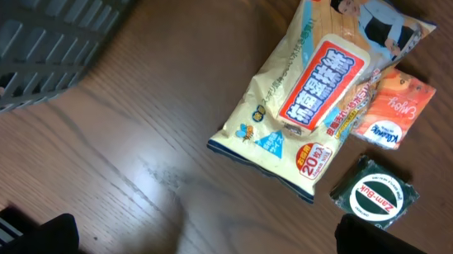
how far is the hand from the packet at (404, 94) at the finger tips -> Measured at the fingertips, my distance to the packet at (404, 94) is 273 mm.
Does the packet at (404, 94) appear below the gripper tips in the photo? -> No.
